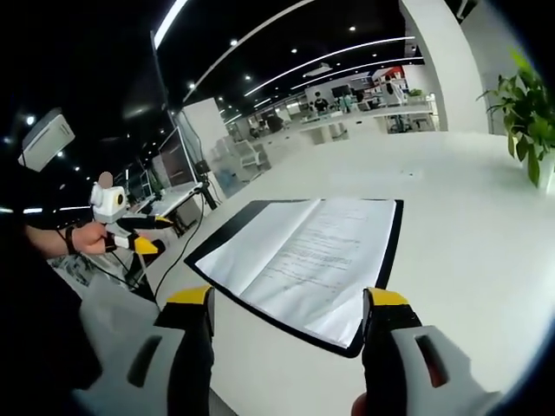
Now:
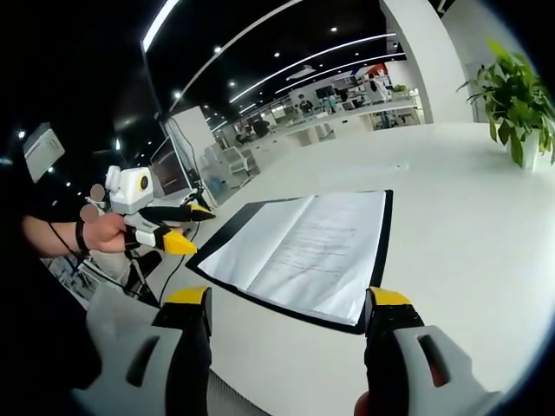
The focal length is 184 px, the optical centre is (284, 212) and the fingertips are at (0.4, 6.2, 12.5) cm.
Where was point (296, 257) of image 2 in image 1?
[293, 266]
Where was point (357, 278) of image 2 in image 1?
[356, 297]
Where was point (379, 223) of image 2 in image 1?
[386, 236]
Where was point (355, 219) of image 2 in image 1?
[360, 230]
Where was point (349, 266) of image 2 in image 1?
[348, 283]
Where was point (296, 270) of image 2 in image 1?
[292, 281]
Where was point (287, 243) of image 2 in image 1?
[286, 249]
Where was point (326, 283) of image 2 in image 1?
[322, 300]
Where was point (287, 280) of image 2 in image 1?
[282, 290]
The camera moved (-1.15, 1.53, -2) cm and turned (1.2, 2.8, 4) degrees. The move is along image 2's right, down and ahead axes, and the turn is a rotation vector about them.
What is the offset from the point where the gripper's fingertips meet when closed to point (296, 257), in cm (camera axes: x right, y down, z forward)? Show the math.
Match in image 1: (293, 266)
Lens distortion: small
Without the rotation = (293, 266) rotated by (-1.2, -2.8, -4) degrees = (288, 270)
Parallax in y = 270 - 257 = 13 px
Pixels from centre = 270 - 212 = 58 px
Depth = (focal length * move down - pixels from centre * move ahead) / parallax = (184 * 1.53 - 58 * (-2)) / 13 = (281.52 - (-116)) / 13 = 397.52 / 13 = 30.6 cm
Right of the camera: about 2.0 cm
Down from the camera: about 7.8 cm
From the fingertips = (right, down, depth) - fingertips = (2.0, 7.8, 30.6) - (0.4, 6.2, 12.5) = (1.6, 1.6, 18.1) cm
Would closing now pinch that exact spot? no
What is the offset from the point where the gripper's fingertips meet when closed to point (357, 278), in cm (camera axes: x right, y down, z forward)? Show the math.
Match in image 1: (356, 297)
Lens distortion: too large to triangulate
Depth by eye: about 21.4 cm
Right of the camera: about 9.5 cm
Down from the camera: about 8.7 cm
From the fingertips = (right, down, depth) - fingertips = (9.5, 8.7, 21.4) - (0.4, 6.2, 12.5) = (9.1, 2.5, 8.9) cm
Would closing now pinch that exact spot? no
